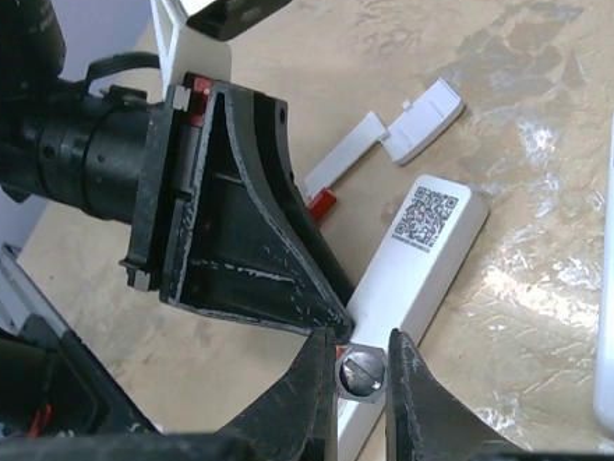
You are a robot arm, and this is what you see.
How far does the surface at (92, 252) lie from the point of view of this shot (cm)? approximately 53.8 centimetres
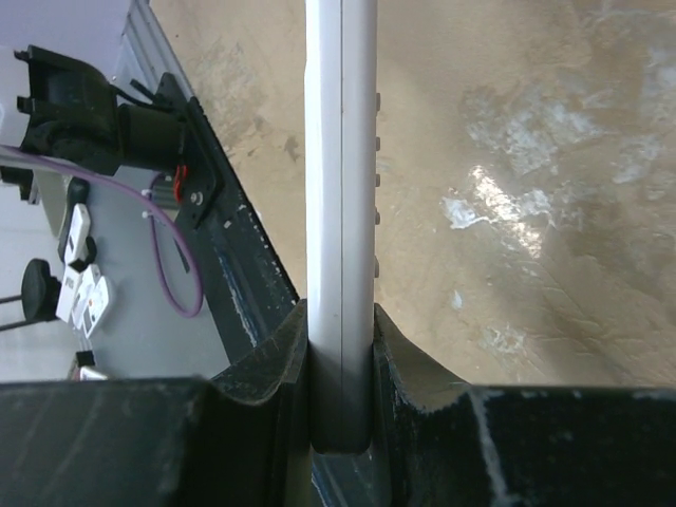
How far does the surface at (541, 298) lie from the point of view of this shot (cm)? approximately 19.5 centimetres
